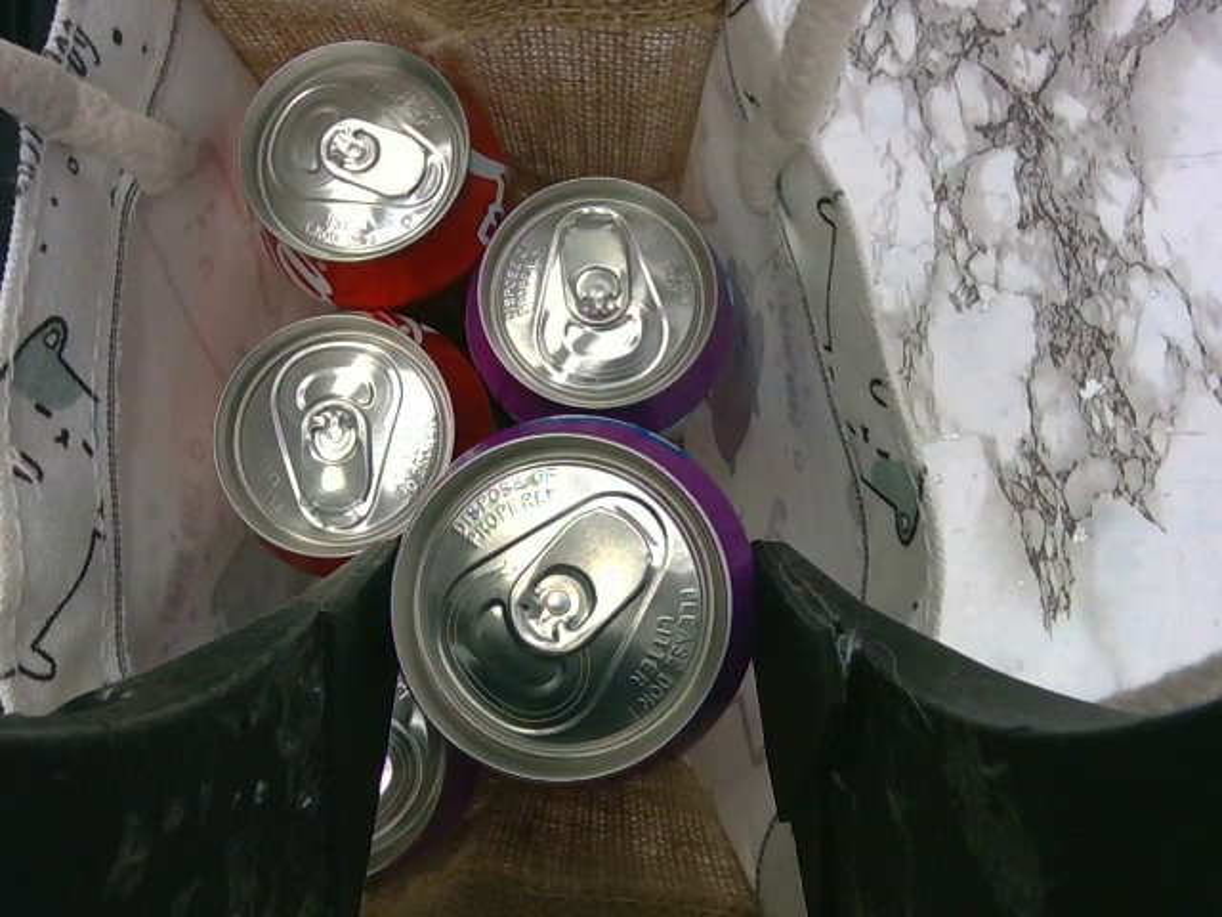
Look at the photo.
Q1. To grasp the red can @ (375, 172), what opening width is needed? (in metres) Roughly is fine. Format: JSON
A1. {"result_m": 0.06}

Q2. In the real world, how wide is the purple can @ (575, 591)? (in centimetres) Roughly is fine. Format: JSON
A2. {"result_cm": 6}

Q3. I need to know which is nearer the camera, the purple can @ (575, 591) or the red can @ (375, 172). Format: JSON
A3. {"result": "purple can"}

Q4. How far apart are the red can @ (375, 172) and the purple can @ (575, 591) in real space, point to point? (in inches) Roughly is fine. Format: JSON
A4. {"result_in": 4}

